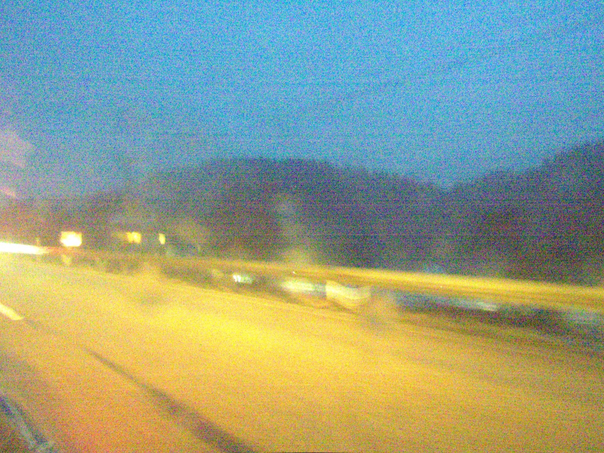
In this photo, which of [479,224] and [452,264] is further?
[479,224]

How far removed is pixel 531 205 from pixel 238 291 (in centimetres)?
2039

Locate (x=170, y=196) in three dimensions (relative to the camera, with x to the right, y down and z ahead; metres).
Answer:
(-1.15, -0.26, 3.34)

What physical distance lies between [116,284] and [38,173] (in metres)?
9.98

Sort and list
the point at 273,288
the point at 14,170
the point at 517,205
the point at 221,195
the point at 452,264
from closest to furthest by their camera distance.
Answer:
the point at 14,170
the point at 452,264
the point at 517,205
the point at 273,288
the point at 221,195

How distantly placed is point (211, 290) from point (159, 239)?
48.7m

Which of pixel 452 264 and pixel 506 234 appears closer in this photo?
pixel 452 264

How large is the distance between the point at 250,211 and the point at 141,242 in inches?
1723

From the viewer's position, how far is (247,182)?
34.5m

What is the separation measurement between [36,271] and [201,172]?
52.7ft

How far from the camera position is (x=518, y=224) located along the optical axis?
18.6 m

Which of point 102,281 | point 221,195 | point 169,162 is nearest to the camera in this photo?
point 169,162

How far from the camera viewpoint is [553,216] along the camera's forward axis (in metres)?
21.6

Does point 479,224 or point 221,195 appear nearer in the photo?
point 479,224

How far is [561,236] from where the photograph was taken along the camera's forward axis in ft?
62.4

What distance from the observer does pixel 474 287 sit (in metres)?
5.78

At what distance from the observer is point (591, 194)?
1788cm

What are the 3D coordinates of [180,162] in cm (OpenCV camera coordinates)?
(-101, -51, 317)

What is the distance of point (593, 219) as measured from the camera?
20.8 m

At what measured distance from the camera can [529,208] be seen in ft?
65.1

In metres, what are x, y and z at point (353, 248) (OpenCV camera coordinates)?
(7.11, 2.97, 51.15)

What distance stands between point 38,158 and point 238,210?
18641 millimetres

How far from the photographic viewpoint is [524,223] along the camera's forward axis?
18495 millimetres
